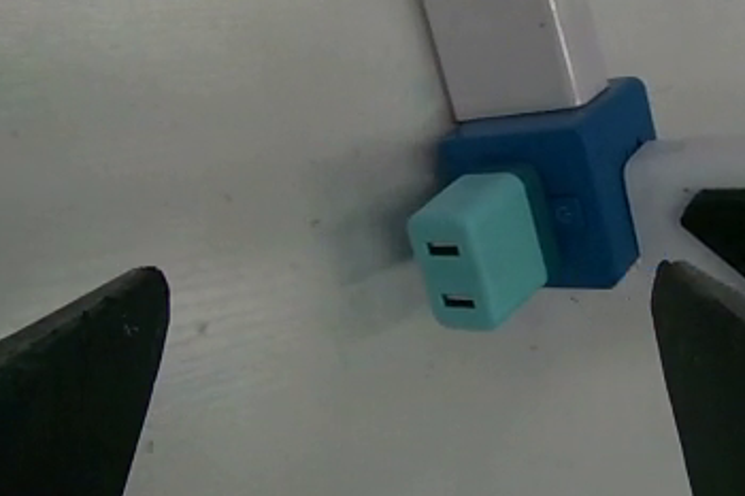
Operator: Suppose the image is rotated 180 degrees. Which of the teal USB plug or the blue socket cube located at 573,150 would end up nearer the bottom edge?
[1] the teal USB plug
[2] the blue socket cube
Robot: 2
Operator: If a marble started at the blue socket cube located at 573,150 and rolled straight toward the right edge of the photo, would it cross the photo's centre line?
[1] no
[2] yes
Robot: 1
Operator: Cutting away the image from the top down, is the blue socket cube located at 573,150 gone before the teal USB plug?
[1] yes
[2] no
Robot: 1
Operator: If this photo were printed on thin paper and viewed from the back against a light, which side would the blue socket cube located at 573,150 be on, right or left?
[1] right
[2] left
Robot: 2
